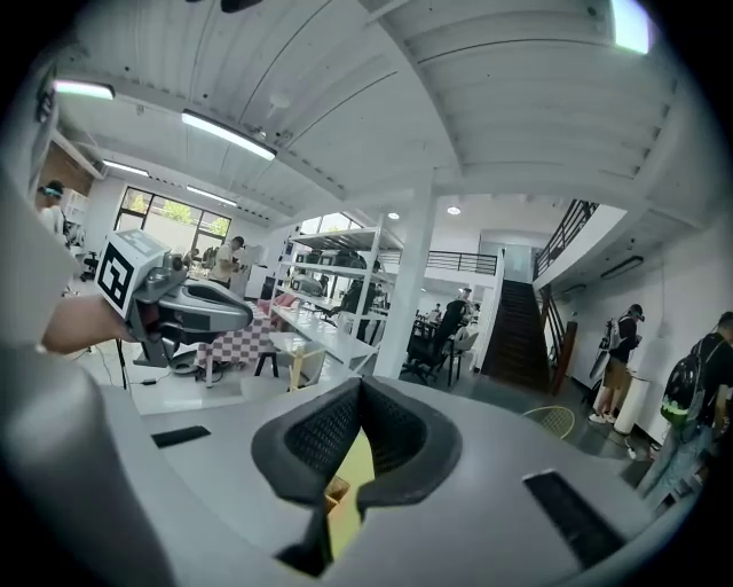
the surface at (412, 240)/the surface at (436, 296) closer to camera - the surface at (412, 240)
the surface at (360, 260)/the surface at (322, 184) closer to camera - the surface at (360, 260)
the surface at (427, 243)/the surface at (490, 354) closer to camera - the surface at (427, 243)
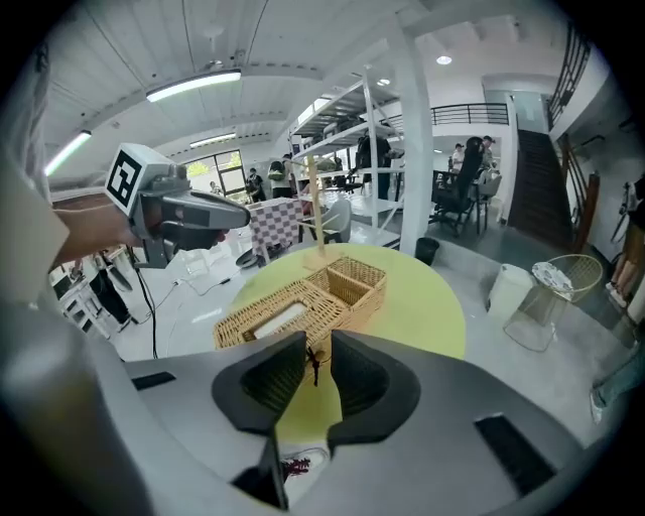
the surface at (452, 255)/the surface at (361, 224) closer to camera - the surface at (452, 255)
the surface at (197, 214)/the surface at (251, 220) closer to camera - the surface at (197, 214)
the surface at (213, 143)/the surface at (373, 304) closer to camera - the surface at (373, 304)
